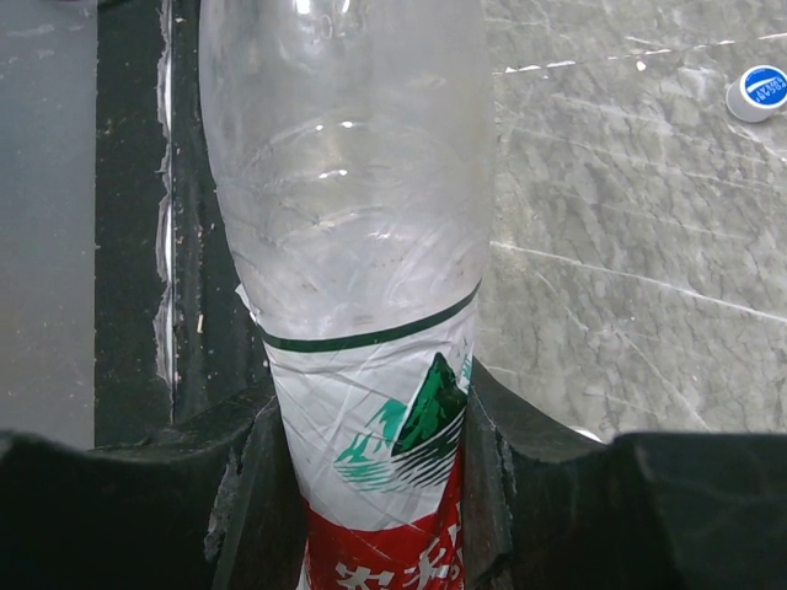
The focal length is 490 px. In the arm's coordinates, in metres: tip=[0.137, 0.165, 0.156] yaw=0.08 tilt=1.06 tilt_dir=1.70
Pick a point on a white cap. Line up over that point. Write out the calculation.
White cap: pixel (758, 92)
Where the gripper would land: (385, 352)
Error right in the image: about 0.209 m
Error up in the image: about 0.163 m
Image right, in the arm's axes = (cos(yaw), sin(yaw)) = (cos(0.08), sin(0.08)) = (0.997, 0.080)
Image up, in the arm's axes = (-sin(yaw), cos(yaw)) = (-0.080, 0.997)
Move = error right * image right + error up * image up = 0.209 * (0.997, 0.080) + 0.163 * (-0.080, 0.997) = (0.195, 0.179) m
Target = tip + move = (0.137, 0.165) + (0.195, 0.179) = (0.332, 0.344) m
Distance to move = sqrt(0.195^2 + 0.179^2) = 0.265 m
Already lined up (within 0.02 m)? 0.265 >= 0.02, so no
